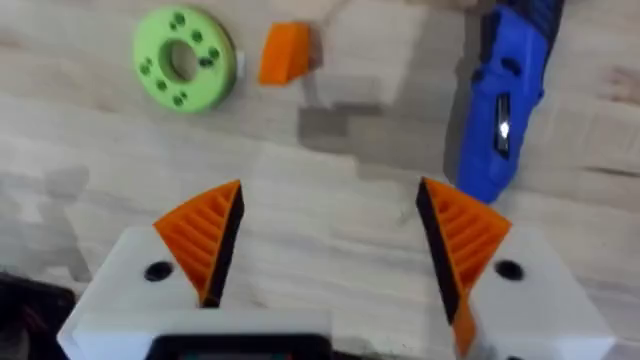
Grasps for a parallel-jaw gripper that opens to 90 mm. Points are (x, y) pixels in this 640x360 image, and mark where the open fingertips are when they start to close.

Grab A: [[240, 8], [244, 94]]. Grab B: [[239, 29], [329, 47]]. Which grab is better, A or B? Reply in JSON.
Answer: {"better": "B", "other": "misses"}

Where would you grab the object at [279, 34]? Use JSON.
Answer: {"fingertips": [[255, 51], [311, 53]]}

